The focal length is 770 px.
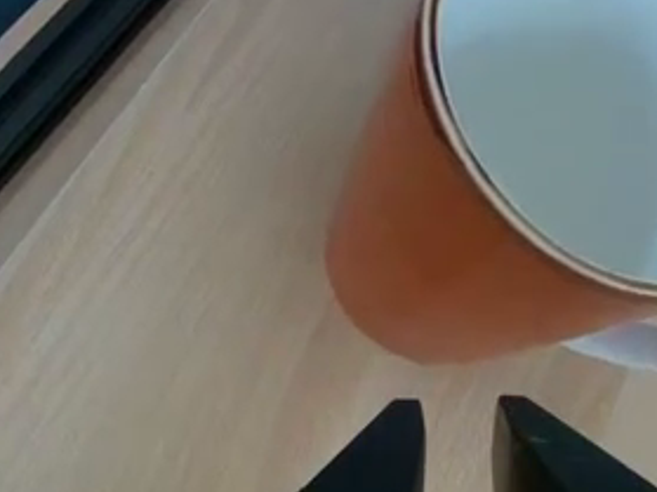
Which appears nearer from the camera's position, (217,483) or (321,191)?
(217,483)

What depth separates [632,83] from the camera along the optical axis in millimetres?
162

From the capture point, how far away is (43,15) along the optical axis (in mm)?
303

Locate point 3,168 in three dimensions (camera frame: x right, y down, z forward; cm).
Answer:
(-11.2, -2.6, 27.5)

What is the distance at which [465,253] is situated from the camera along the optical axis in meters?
0.16

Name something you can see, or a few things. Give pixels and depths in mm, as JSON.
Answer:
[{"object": "mug", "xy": [571, 125], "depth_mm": 154}]

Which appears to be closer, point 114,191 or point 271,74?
point 114,191

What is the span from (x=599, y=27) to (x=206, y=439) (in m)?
0.16

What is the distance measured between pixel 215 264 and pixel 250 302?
1.7 cm

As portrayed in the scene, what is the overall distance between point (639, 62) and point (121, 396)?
0.17 metres

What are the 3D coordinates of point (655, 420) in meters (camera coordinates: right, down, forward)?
(0.143, 0.076, 0.318)

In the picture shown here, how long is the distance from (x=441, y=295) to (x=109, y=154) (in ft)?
0.42

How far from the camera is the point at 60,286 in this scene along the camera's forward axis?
237mm

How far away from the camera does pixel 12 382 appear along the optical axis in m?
0.22

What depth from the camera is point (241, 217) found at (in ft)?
0.85

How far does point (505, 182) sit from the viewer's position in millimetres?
145

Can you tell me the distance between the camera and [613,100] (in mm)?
160

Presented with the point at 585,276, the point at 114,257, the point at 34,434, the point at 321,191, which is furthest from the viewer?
the point at 321,191
